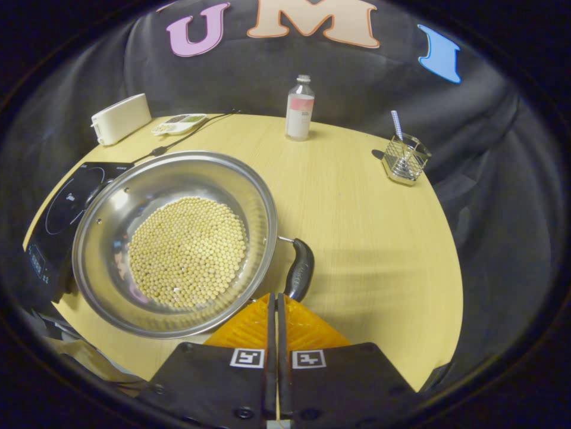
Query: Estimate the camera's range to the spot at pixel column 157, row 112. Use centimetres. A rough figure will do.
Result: 59 cm
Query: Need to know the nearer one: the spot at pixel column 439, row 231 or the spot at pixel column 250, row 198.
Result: The spot at pixel column 250, row 198
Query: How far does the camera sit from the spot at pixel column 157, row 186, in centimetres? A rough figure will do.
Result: 26 cm
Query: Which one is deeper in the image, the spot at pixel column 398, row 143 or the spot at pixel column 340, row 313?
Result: The spot at pixel column 398, row 143
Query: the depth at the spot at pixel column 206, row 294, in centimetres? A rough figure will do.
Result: 19 cm
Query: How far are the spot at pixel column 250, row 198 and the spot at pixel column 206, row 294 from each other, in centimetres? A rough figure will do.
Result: 14 cm
